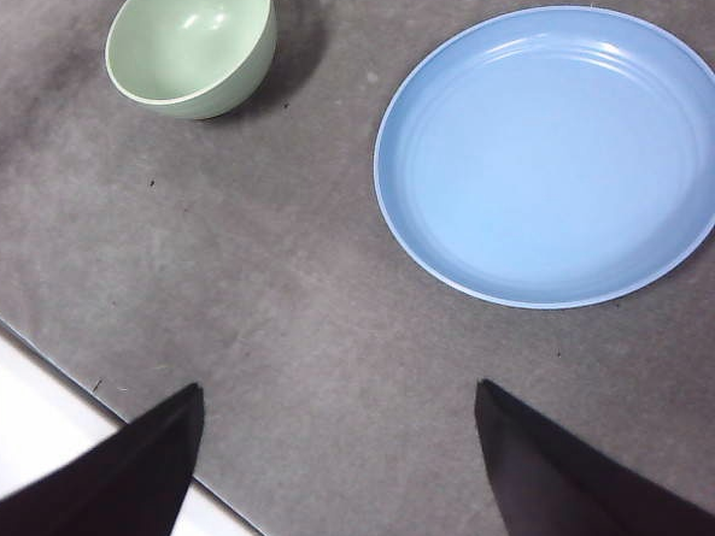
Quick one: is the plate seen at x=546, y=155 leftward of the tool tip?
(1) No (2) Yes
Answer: 1
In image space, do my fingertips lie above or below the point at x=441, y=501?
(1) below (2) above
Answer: 2
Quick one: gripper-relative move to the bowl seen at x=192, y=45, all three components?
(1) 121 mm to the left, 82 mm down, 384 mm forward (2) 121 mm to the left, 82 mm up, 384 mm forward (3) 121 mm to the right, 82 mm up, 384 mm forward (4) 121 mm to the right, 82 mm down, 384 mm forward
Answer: 2
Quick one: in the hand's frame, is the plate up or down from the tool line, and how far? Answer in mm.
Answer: 14 mm up
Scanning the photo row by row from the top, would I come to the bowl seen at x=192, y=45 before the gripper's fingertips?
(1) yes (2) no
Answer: 1
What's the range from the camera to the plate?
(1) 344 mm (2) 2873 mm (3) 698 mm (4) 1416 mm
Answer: 1
